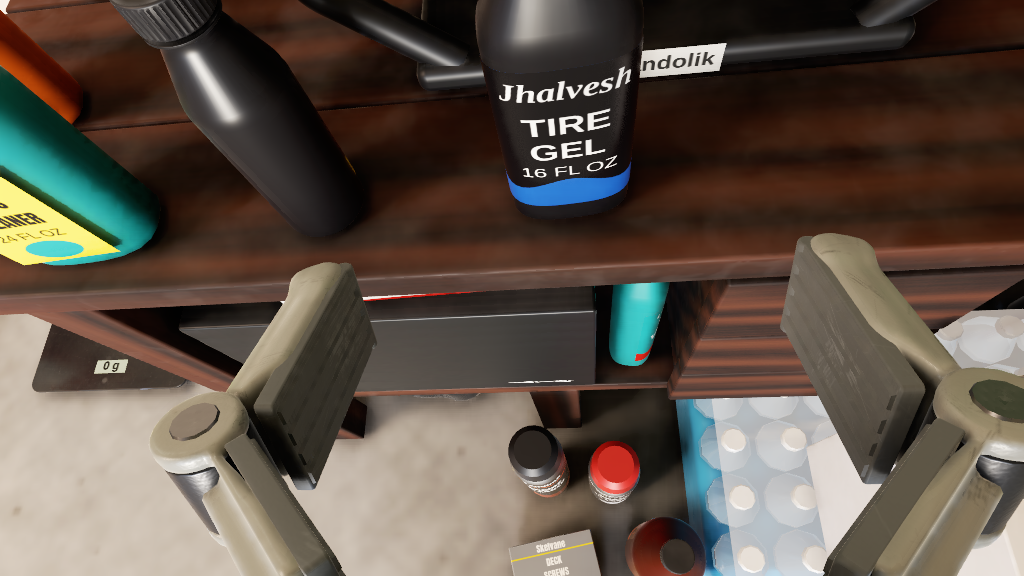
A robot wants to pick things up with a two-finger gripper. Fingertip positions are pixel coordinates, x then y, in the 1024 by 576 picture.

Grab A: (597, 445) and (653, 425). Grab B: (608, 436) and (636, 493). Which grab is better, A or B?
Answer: B

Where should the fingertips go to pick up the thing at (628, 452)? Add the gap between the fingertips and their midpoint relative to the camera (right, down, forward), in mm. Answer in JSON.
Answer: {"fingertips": [[584, 458], [644, 478]], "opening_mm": 77, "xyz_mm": [128, 226, 735]}

